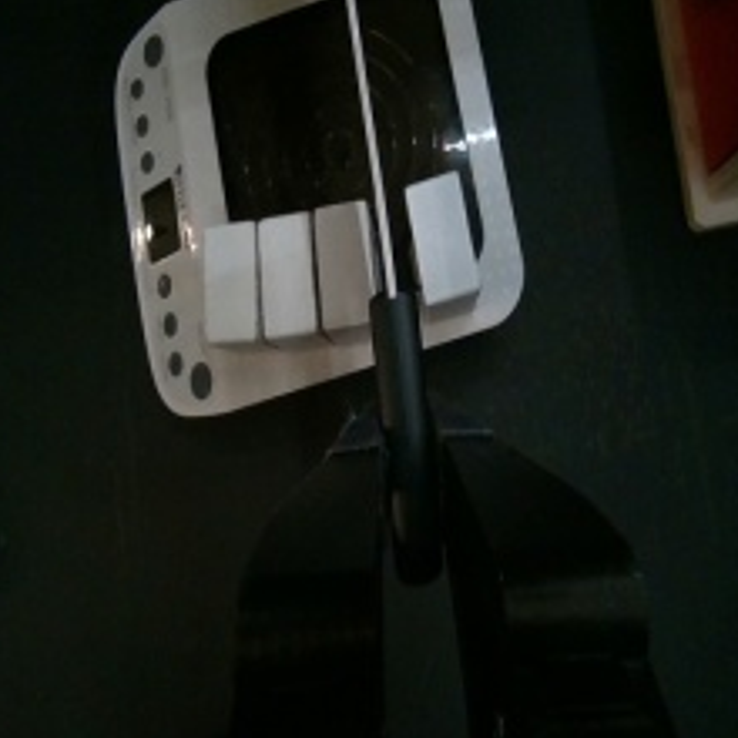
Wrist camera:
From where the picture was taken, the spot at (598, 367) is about 251 millimetres away.
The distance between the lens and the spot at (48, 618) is 276 millimetres.
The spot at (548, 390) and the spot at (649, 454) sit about 52 millimetres from each other.
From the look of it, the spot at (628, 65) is 262 millimetres from the camera.
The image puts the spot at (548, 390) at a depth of 252 millimetres.
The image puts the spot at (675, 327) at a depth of 249 millimetres.
